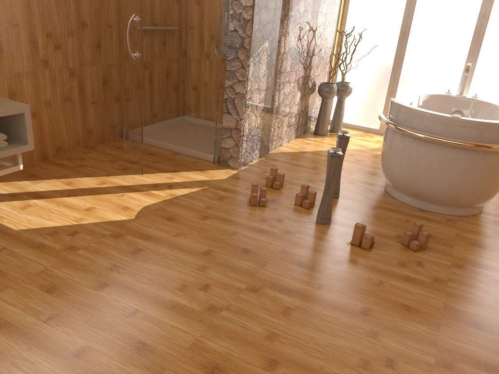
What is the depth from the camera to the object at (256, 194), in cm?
285.8
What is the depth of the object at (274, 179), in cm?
316.2
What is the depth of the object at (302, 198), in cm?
290.3
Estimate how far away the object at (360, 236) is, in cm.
246.8
